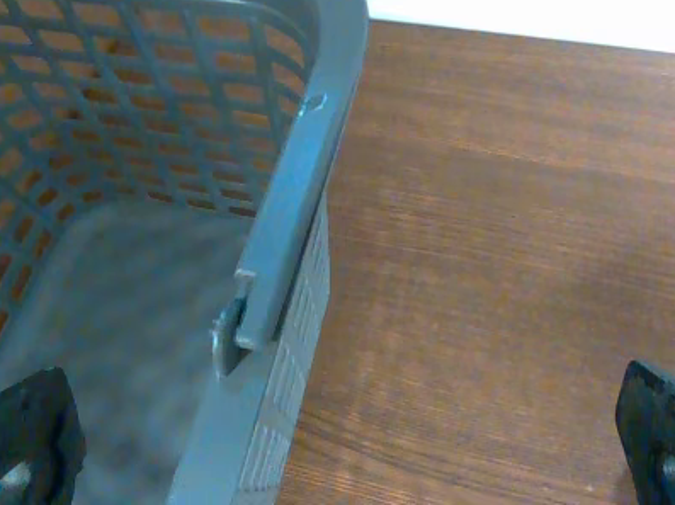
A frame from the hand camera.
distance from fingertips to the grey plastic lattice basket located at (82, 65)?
31.9 centimeters
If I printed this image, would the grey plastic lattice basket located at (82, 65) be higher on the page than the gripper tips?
yes
